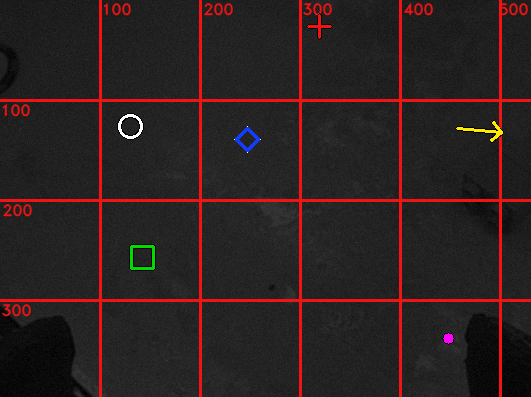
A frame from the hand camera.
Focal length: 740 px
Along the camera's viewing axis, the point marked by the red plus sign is 44.0 cm out.
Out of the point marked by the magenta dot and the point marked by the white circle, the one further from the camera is the point marked by the white circle.
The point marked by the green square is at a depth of 41.0 cm.
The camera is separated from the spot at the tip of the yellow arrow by 39.2 cm.
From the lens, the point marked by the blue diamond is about 42.3 cm away.
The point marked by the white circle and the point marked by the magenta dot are 21.9 cm apart.
